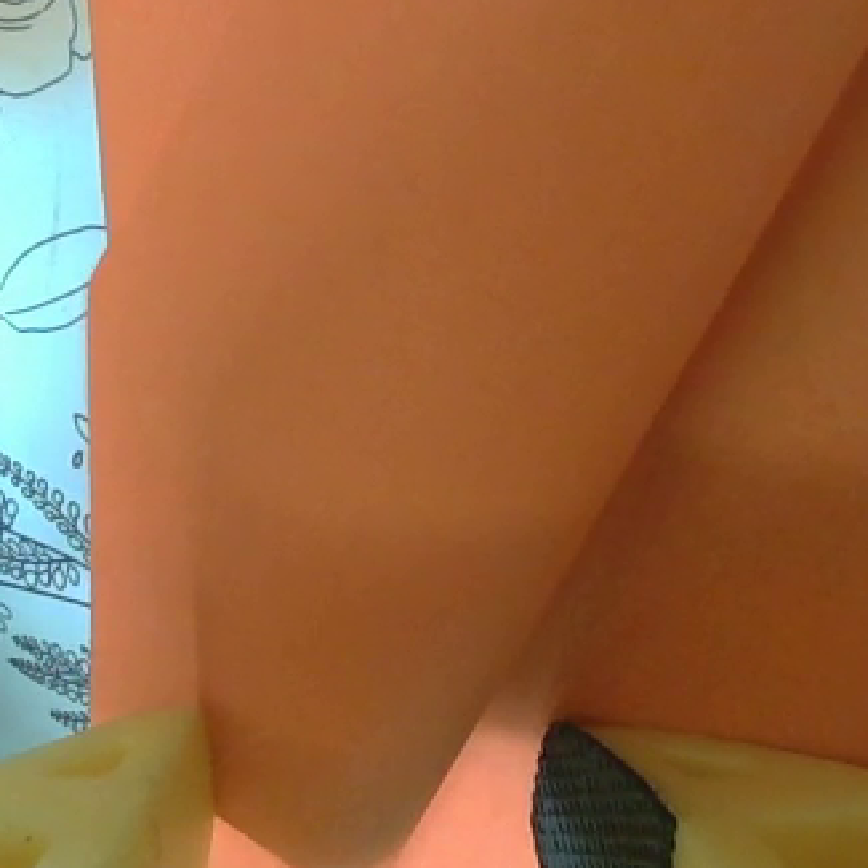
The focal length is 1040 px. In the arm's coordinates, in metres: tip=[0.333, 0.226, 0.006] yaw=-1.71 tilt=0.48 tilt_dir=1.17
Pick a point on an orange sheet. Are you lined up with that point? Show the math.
Orange sheet: at (491, 14)
Going straight down, the gripper lands at: (409, 749)
Error right in the picture: about 0.007 m
Error up in the picture: about 0.063 m
Picture right, in the arm's axes = (cos(yaw), sin(yaw)) = (cos(-1.71), sin(-1.71)) = (-0.139, -0.990)
Picture up, in the arm's axes = (-sin(yaw), cos(yaw)) = (0.990, -0.139)
Move = error right * picture right + error up * picture up = 0.007 * (-0.139, -0.990) + 0.063 * (0.990, -0.139) = (0.061, -0.016) m
Goal = tip + move = (0.333, 0.226) + (0.061, -0.016) = (0.394, 0.210) m
Length of the move = sqrt(0.061^2 + (-0.016)^2) = 0.063 m
Lined up (within 0.02 m)? 0.063 >= 0.02, so no
